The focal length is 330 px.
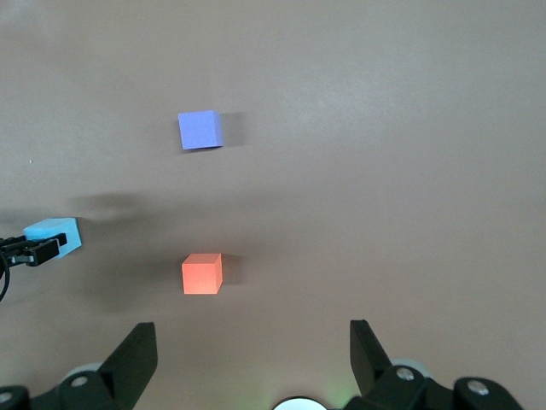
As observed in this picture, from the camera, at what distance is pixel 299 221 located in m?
0.648

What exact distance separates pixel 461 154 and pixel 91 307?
0.809 meters

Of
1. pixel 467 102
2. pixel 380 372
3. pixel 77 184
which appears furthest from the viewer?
pixel 77 184

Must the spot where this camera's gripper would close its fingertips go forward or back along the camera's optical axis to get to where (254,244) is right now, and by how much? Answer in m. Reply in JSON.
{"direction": "forward", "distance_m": 0.497}

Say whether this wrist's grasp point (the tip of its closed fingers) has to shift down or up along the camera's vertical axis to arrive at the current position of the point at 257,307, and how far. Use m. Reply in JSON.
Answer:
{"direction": "down", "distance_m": 0.150}

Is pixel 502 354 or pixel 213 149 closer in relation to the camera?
pixel 213 149

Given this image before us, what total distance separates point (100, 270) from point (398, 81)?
69.4 centimetres

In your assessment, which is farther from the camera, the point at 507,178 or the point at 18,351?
the point at 18,351

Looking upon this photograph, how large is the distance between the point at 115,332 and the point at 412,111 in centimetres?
75.4

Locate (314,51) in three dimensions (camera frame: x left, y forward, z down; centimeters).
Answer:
(-7.0, 58.6, -27.5)

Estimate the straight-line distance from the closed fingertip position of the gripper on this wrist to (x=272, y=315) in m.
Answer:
0.551

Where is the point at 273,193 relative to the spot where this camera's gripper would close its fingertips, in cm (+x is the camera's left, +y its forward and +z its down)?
(-0.7, 47.5, -8.5)

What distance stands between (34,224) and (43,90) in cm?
25.5

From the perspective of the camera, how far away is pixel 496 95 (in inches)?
23.13

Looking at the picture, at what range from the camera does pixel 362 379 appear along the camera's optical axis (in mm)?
126

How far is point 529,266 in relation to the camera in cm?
64.7

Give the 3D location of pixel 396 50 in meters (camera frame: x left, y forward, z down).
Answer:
(-0.214, 0.580, -0.275)

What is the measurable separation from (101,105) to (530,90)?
2.575 ft

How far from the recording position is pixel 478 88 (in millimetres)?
586

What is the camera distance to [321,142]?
24.27 inches

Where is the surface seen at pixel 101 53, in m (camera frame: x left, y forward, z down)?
(0.318, 0.600, -0.280)

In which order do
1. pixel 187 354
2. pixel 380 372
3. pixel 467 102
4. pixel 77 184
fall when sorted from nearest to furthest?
pixel 380 372 < pixel 467 102 < pixel 77 184 < pixel 187 354

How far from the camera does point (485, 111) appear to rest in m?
0.594

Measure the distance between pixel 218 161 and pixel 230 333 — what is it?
362 millimetres

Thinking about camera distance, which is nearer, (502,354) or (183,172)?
(183,172)

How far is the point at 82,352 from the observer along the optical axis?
724mm

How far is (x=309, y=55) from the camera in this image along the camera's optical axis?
1.927ft
